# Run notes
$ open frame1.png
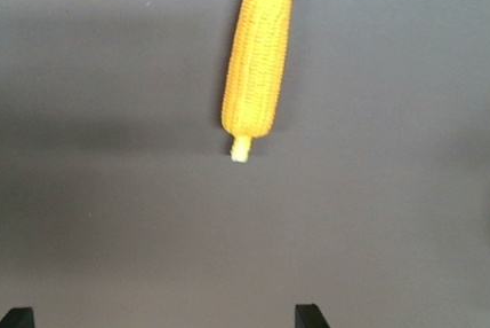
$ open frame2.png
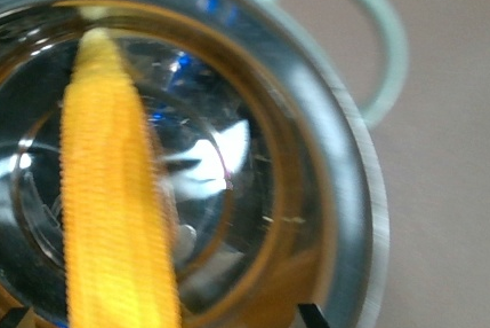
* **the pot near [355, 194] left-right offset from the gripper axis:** Right by 3.0 inches.
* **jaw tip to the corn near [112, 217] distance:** 2.6 inches.
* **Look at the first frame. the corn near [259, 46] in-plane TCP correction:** Right by 2.7 inches; up by 4.8 inches.
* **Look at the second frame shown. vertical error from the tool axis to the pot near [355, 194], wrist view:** Up by 1.5 inches.
